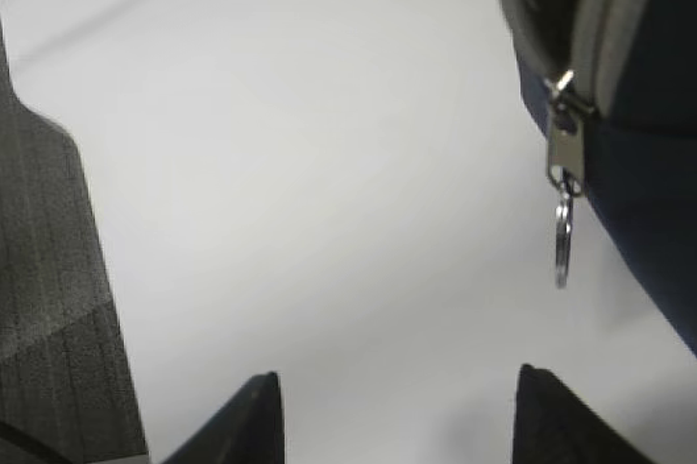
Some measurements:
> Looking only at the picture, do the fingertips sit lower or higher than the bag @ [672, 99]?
Lower
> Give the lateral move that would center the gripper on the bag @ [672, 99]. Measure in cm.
Right 3.9 cm
